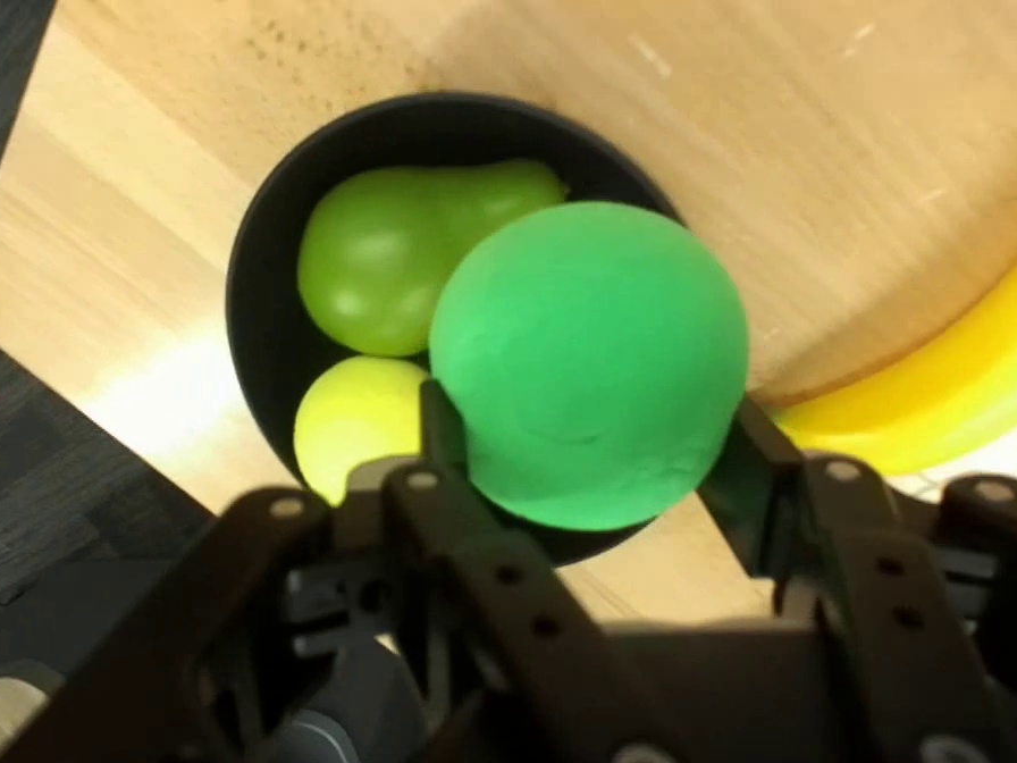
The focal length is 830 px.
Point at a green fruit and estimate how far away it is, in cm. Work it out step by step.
Position in the image: (378, 263)
Edges: (320, 329), (474, 166)
Apparent size = sqrt((474 - 320)^2 + (329 - 166)^2) = 224 px
True size ≈ 7.6 cm
Distance = focal length * true size / apparent size = 830 * 7.6 / 224 = 28.2 cm
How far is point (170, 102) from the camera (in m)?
0.33
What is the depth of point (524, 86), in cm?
28.9
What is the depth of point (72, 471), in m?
1.71
